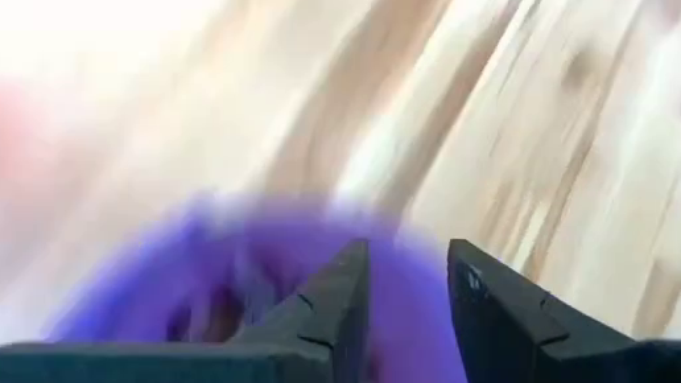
<question>what's the real distance the spot at pixel (672, 83) to the spot at pixel (477, 192)
Reply in plain English.</question>
<answer>I get 0.214 metres.</answer>
<question>what's the real distance the spot at pixel (275, 87) to the spot at pixel (182, 17)
Reply in plain English.</question>
<answer>I get 0.066 metres.</answer>
<question>what's the real distance the spot at pixel (474, 111) to the spot at pixel (437, 69)
Reply in plain English.</question>
<answer>I get 0.038 metres.</answer>
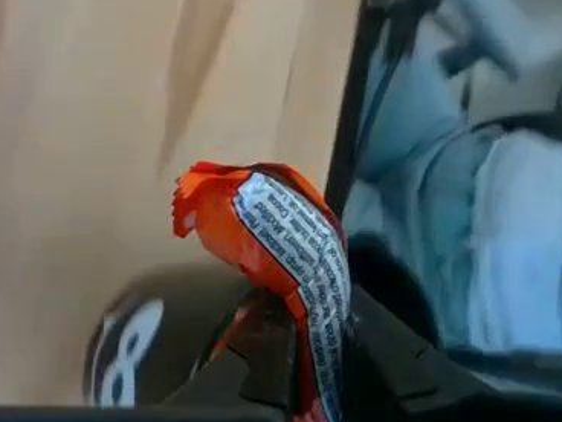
<question>what's the real distance the spot at pixel (61, 398) to the spot at pixel (260, 214)
Reply in plain English.</question>
<answer>I get 0.199 metres.</answer>
<question>what's the real distance the spot at pixel (355, 45) to the spot at pixel (86, 259)
Reply in plain English.</question>
<answer>I get 0.249 metres.</answer>
<question>what's the real distance the spot at pixel (158, 9) to the spot at pixel (127, 40)
Reply in plain English.</question>
<answer>I get 0.027 metres.</answer>
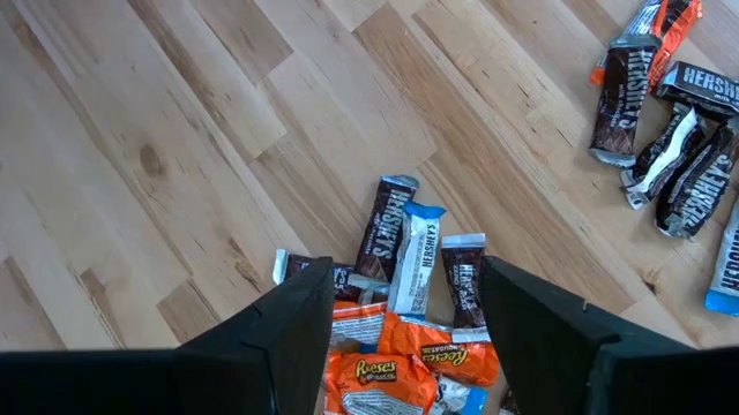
<question>what's the real distance the spot at pixel (94, 175) to the spot at pixel (440, 336)
Reply in plain English.</question>
<answer>I get 0.321 metres.</answer>
<question>what's the real distance the spot at pixel (696, 54) to the spot at pixel (313, 233)
Reply in plain English.</question>
<answer>I get 0.306 metres.</answer>
<question>what's the real distance the spot at pixel (692, 262) to the spot at pixel (534, 198)
Reply in plain English.</question>
<answer>I get 0.113 metres.</answer>
